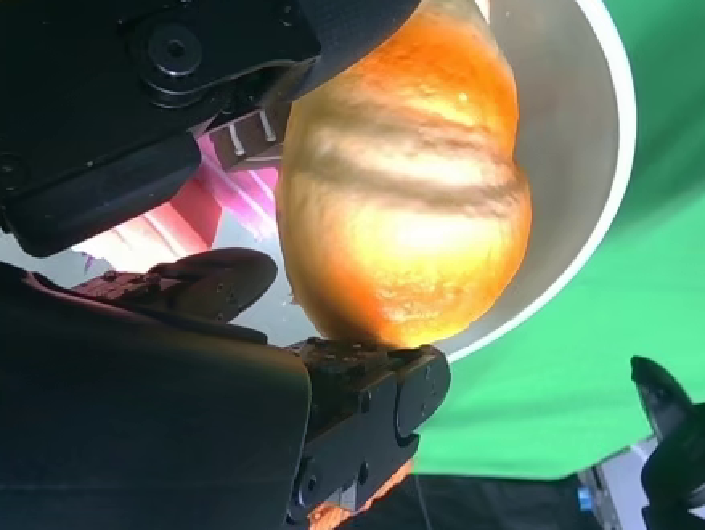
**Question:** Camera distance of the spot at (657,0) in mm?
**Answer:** 219 mm

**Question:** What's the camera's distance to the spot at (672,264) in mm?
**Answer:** 364 mm

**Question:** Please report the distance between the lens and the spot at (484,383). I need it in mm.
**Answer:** 468 mm

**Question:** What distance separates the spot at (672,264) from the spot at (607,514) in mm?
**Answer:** 923 mm

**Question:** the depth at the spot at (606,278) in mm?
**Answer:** 369 mm

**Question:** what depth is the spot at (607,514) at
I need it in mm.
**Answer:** 1137 mm

